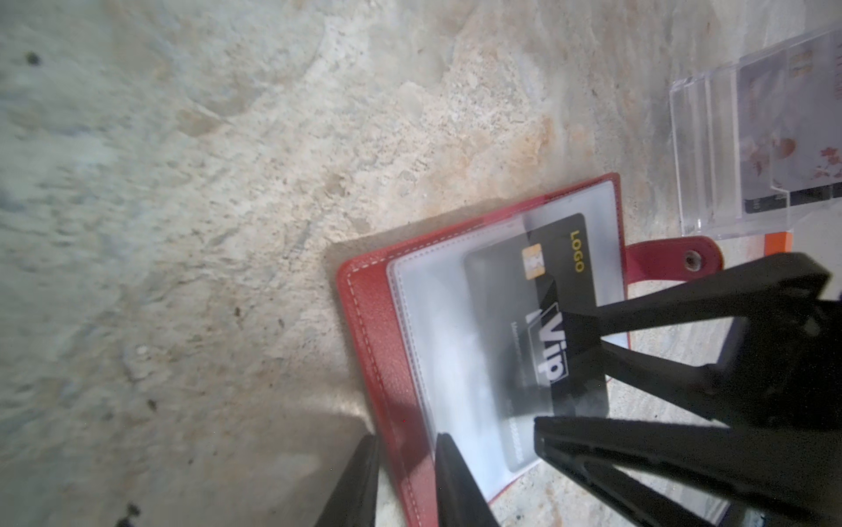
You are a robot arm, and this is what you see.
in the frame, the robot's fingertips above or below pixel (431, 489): above
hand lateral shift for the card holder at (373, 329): left: 10 mm
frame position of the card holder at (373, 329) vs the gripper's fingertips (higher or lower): higher
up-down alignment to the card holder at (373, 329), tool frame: up: 33 mm
